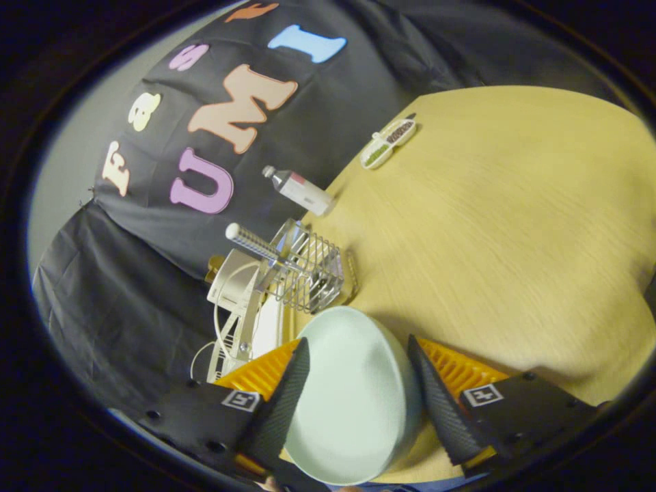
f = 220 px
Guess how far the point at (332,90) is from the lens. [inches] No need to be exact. I'd estimate 23 inches.
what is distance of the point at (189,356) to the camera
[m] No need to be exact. The point at (189,356) sits about 0.74 metres away.
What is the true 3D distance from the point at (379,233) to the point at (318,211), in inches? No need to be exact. Close to 10 inches.
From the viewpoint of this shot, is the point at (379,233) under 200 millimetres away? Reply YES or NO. NO
